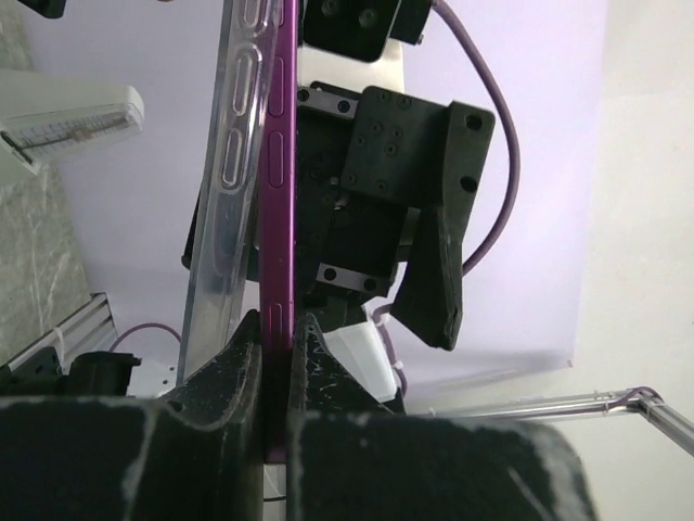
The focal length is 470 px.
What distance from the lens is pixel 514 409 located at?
2.833 feet

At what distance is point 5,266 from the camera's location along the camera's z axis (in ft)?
1.713

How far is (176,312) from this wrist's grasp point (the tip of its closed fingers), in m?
0.706

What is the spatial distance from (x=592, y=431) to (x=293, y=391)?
116.4 centimetres

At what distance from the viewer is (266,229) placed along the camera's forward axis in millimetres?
112

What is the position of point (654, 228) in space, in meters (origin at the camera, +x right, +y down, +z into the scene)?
(0.576, -0.060, 0.931)

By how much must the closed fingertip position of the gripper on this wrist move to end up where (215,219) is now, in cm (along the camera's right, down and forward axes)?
(-1.7, -3.0, -2.1)

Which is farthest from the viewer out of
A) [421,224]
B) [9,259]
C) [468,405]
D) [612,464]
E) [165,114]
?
[612,464]

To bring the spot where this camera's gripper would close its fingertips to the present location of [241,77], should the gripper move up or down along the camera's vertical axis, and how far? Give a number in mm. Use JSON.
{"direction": "up", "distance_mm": 64}

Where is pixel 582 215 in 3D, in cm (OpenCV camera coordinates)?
(41.9, -8.0, 87.4)

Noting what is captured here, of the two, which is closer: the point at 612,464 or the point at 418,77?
the point at 418,77

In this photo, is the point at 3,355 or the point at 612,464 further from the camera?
the point at 612,464

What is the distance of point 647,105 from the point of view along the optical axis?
0.853m

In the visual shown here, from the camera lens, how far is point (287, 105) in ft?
0.372

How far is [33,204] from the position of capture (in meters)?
0.593

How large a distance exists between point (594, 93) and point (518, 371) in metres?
0.525

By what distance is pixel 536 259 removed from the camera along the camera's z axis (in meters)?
0.884

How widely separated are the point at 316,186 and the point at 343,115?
3.6cm

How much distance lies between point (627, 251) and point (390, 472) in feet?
3.446

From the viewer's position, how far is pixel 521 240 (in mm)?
865

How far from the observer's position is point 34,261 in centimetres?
58.2

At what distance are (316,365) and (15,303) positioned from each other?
0.590 metres

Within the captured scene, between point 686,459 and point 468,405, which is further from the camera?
point 686,459

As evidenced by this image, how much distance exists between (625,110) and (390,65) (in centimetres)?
78.0

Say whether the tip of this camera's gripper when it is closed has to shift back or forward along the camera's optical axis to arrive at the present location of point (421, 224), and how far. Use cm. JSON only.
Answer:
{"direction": "forward", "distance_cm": 5.0}

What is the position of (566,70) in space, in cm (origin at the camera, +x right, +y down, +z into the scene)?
(35.0, -30.5, 78.1)

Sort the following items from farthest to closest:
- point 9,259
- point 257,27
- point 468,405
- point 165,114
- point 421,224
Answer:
1. point 468,405
2. point 165,114
3. point 9,259
4. point 421,224
5. point 257,27
